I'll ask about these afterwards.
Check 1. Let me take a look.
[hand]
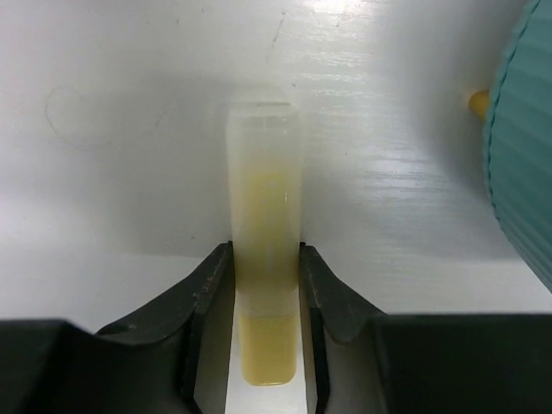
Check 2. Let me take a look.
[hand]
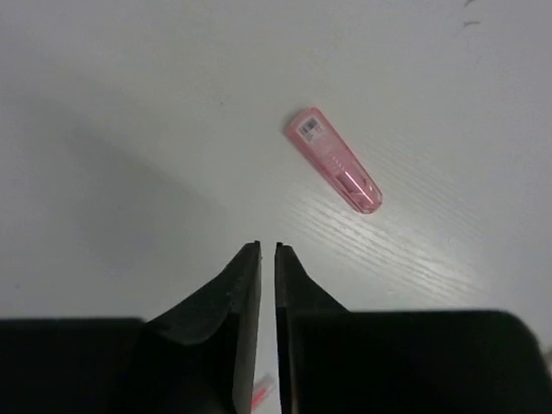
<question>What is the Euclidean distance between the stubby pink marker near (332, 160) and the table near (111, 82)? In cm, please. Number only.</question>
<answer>15.9</answer>
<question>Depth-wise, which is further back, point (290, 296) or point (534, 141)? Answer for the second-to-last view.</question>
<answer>point (290, 296)</answer>
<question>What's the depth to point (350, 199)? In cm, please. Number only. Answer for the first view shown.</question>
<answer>14.4</answer>
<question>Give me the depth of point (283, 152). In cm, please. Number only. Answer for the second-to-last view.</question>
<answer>12.4</answer>
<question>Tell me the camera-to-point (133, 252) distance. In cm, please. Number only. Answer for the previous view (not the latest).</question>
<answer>14.9</answer>
